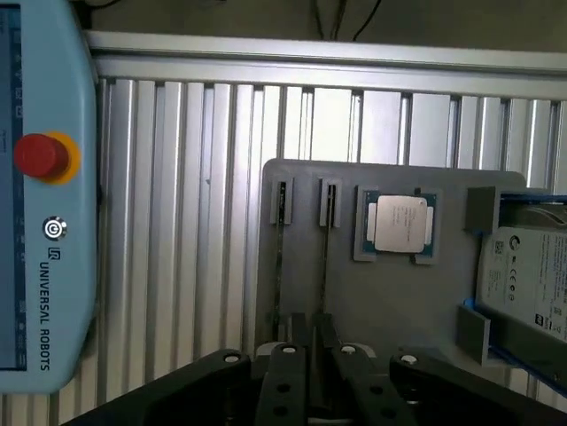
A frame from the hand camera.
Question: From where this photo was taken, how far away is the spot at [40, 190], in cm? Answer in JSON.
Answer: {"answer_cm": 24.3}

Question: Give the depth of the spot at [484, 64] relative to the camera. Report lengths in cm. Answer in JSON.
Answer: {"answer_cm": 27.6}

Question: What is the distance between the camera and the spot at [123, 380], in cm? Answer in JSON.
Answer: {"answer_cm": 28.9}

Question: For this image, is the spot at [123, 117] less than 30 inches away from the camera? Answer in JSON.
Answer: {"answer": true}

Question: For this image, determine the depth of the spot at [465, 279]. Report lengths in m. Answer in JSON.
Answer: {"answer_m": 0.275}

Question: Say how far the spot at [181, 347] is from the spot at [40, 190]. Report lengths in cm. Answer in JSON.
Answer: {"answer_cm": 16.0}

